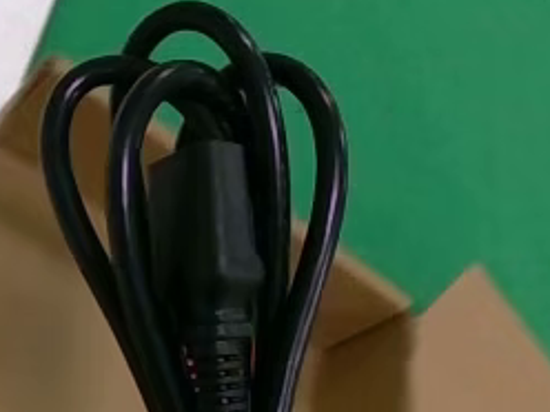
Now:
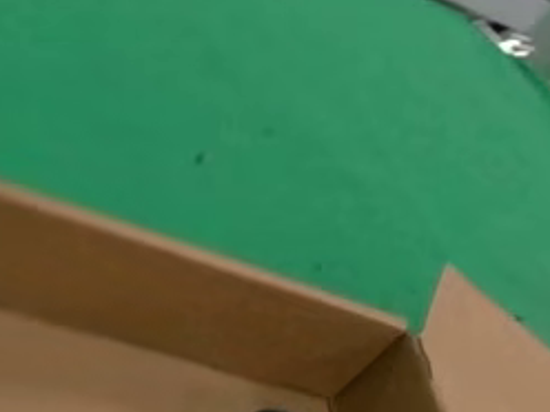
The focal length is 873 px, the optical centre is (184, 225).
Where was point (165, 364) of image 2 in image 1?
hidden
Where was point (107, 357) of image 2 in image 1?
hidden
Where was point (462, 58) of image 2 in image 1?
out of view
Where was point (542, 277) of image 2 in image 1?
out of view
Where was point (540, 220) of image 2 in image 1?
out of view
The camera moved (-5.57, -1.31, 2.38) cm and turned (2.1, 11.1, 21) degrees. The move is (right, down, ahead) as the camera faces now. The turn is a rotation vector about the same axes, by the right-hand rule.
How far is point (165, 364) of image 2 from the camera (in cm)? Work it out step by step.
Match in image 1: hidden, so can't triangulate
Depth ≈ 32.4 cm
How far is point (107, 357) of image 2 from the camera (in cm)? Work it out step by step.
Match in image 1: hidden, so can't triangulate
Depth ≈ 31.1 cm
